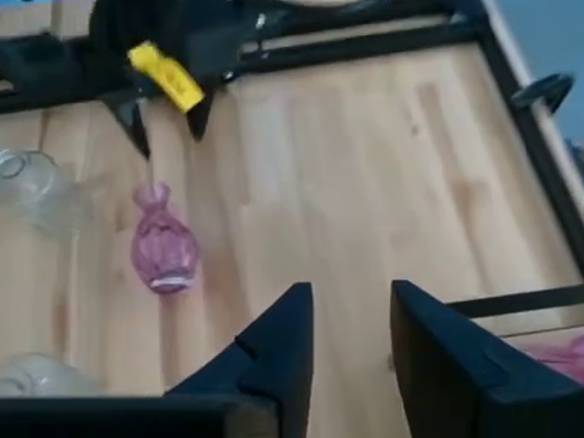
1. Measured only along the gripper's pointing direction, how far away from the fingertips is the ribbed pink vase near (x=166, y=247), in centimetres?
~27.9 cm
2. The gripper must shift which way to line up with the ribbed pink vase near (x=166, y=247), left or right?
left
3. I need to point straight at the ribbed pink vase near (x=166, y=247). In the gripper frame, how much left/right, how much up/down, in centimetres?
13.8 cm to the left and 11.0 cm down
